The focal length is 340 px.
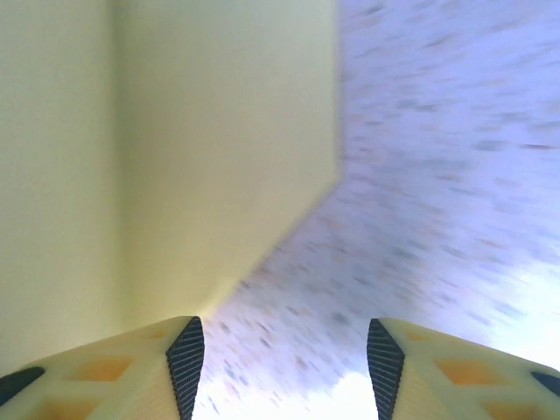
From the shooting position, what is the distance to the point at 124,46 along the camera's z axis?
0.14 metres

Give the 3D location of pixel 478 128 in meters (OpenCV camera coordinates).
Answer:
(0.057, -0.024, 0.098)

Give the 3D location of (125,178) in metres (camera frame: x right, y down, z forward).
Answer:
(-0.065, -0.013, 0.143)

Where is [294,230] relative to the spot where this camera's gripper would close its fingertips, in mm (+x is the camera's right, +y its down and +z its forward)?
(4, -27, 27)

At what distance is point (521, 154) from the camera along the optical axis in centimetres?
9.4

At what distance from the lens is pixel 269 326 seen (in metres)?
0.12

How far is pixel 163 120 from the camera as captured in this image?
0.444ft

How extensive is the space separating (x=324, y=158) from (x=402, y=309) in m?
0.06

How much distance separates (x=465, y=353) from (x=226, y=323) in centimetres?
8.7

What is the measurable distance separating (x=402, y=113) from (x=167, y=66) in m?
0.09

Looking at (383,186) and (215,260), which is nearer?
(383,186)

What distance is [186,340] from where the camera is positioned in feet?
0.27

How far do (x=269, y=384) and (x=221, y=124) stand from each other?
3.90 inches

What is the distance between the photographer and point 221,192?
129 mm

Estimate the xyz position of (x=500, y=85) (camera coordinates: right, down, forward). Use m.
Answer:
(0.062, -0.035, 0.095)

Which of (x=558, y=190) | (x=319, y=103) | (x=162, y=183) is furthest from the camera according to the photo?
(x=162, y=183)

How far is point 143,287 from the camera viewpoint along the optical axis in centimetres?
14.4

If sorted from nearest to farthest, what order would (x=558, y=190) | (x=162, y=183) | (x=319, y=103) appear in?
(x=558, y=190)
(x=319, y=103)
(x=162, y=183)

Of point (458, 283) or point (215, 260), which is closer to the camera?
point (458, 283)

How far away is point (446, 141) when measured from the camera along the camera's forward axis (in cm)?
10.1

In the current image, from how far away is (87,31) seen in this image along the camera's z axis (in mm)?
130

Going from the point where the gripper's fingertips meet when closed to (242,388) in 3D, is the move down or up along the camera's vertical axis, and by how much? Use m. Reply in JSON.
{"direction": "down", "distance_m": 0.035}

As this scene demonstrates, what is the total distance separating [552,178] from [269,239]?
0.284 feet

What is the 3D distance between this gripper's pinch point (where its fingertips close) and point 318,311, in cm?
2.8

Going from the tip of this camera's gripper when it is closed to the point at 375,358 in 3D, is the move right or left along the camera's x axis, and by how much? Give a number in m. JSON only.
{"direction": "right", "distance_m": 0.023}

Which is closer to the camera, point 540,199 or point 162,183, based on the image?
point 540,199

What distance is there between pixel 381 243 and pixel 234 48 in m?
0.09
